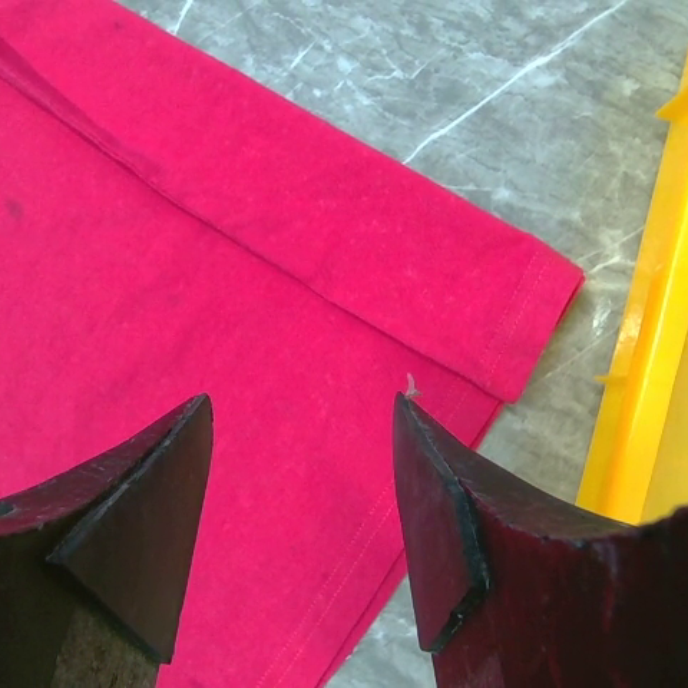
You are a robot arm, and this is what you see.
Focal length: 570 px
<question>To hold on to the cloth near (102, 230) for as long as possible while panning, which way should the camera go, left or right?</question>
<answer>Left</answer>
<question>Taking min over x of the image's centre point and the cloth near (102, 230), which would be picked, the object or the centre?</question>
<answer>The object</answer>
